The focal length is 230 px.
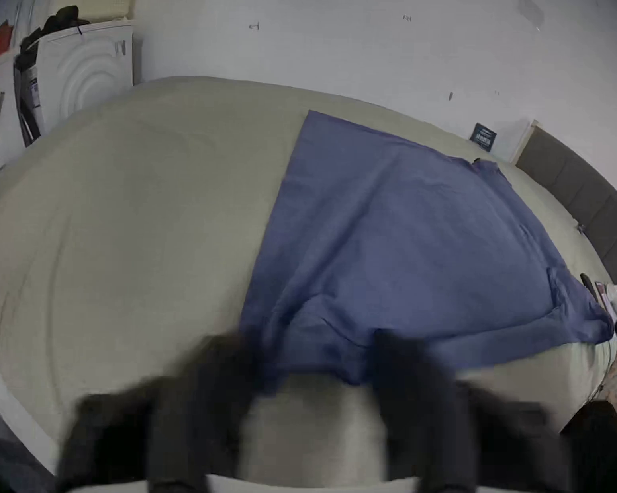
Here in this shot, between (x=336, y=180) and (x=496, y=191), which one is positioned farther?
(x=496, y=191)

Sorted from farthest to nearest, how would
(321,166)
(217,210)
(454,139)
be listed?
(454,139) > (321,166) > (217,210)

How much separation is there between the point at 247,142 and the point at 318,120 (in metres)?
0.162

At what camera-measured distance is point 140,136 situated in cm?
27.4

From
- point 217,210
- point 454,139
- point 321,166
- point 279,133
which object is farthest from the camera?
point 454,139

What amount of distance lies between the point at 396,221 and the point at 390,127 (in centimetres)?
48.3

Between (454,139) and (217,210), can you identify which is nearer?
(217,210)

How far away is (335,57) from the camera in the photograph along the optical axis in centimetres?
74.3

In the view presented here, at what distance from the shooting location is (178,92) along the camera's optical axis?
1.646ft

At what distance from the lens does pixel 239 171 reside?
243 millimetres

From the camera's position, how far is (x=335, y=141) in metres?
0.326

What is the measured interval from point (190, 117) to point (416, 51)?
999mm

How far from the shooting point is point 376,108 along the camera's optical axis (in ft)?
2.530

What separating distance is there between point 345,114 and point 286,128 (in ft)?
0.882

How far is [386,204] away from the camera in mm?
241

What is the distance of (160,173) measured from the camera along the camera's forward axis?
0.716 feet

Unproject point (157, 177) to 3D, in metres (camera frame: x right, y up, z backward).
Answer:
(-0.173, 0.077, -0.212)

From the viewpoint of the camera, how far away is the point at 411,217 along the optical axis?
0.226m

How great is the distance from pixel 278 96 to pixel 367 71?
0.521 metres

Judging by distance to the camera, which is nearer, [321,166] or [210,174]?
[210,174]

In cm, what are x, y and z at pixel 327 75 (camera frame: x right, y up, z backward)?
(7.7, 75.5, -80.7)

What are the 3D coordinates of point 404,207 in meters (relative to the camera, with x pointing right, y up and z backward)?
(0.108, 0.044, -0.238)

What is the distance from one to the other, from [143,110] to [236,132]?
307 mm
